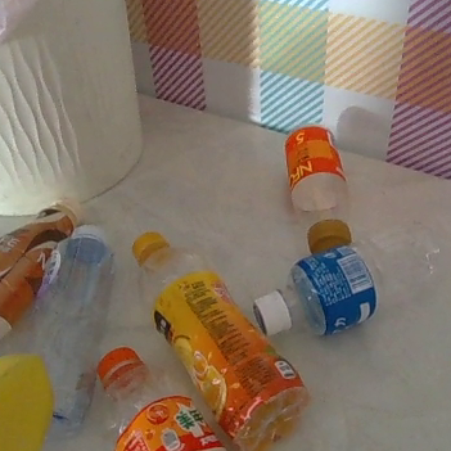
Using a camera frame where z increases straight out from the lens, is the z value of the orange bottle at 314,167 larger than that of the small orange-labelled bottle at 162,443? yes
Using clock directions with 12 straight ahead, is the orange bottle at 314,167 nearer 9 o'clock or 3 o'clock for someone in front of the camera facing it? 9 o'clock
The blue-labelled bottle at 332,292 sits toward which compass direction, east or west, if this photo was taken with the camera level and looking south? west
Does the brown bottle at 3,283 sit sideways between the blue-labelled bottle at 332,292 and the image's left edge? yes
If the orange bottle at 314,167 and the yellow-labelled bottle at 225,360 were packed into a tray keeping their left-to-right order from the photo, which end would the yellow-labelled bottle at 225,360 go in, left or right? left
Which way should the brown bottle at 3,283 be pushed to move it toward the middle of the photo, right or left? right
